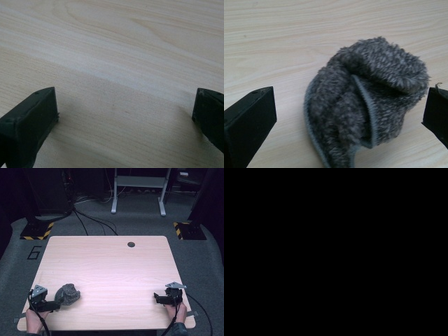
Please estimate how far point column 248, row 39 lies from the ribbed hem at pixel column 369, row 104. About 0.202 meters.
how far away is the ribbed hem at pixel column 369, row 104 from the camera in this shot 0.105 meters or so.
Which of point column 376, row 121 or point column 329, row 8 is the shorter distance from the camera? That would be point column 376, row 121.
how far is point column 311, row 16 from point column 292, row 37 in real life roughly 0.061 meters
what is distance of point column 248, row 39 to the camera Estimated at 0.217 meters.
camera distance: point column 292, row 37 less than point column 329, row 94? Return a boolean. False
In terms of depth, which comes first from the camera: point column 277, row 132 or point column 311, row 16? point column 277, row 132
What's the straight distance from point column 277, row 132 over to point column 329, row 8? Roughly 0.233 meters.
